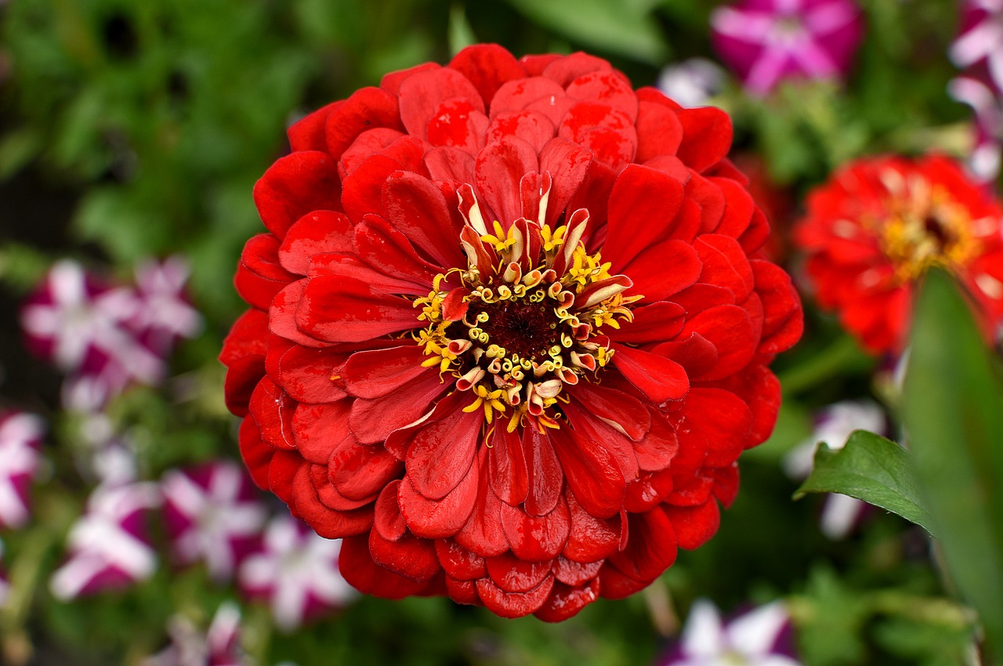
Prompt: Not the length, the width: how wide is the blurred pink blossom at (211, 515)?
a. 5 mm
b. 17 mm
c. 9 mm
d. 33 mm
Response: d. 33 mm

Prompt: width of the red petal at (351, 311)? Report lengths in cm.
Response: 1.0 cm.

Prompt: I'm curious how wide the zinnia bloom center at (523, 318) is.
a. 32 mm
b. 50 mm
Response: a. 32 mm

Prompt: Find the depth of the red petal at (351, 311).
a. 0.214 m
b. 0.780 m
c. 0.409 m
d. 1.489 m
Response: a. 0.214 m

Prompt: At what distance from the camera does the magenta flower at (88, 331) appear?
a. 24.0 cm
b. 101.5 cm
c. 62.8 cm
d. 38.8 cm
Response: d. 38.8 cm

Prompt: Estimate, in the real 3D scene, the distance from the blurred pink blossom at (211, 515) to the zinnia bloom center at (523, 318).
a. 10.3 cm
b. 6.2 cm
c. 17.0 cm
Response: c. 17.0 cm

